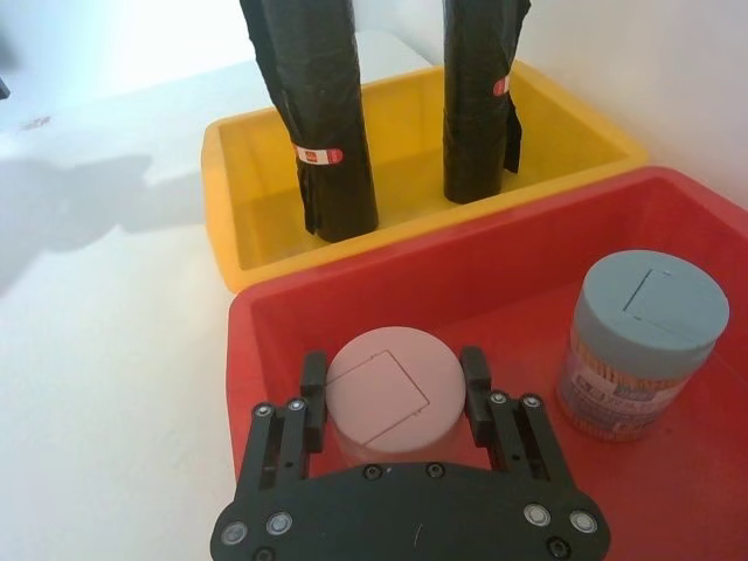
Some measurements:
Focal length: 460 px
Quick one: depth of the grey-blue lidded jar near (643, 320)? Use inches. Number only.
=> 6.4
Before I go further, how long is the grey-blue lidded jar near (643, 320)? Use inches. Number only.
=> 3.4
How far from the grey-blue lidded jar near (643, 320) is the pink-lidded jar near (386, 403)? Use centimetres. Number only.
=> 9.6
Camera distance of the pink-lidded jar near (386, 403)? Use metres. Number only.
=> 0.158
